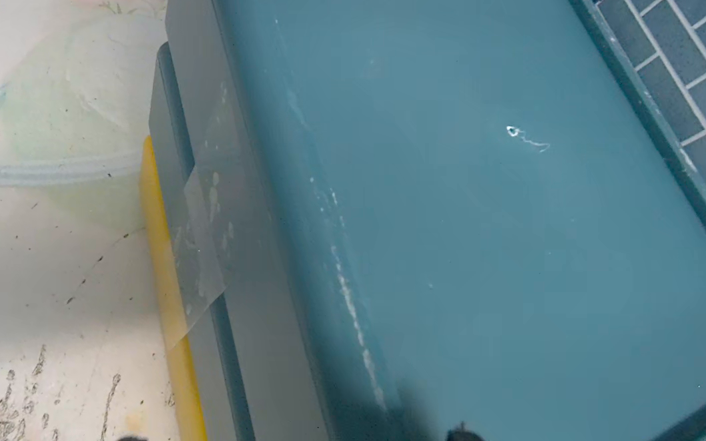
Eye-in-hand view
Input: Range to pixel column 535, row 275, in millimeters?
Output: ~143 millimeters
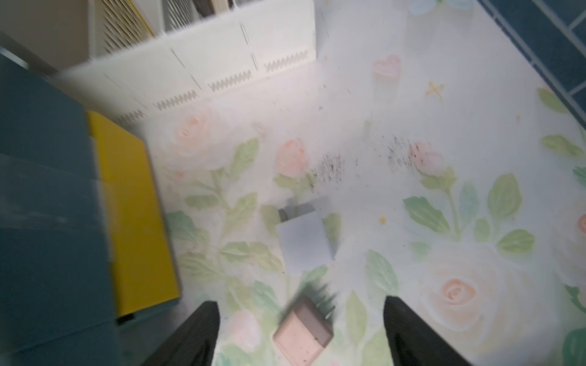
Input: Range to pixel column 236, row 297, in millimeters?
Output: ~231 millimeters
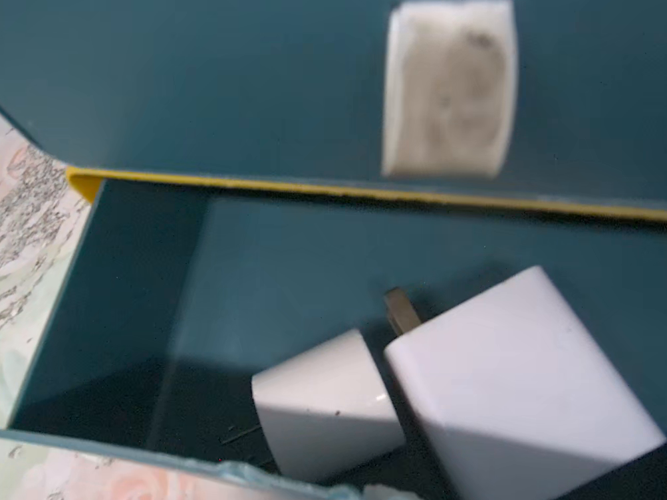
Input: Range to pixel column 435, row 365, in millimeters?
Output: ~118 millimeters
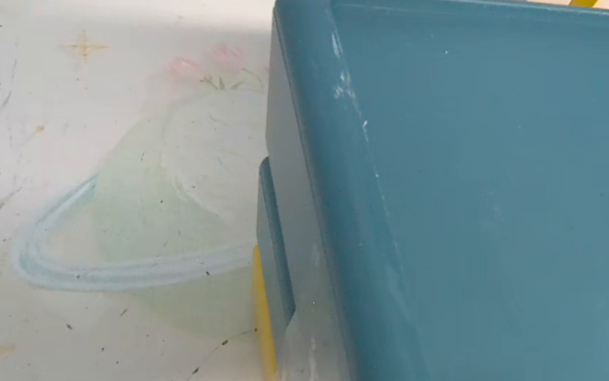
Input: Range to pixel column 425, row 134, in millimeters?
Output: ~126 millimeters
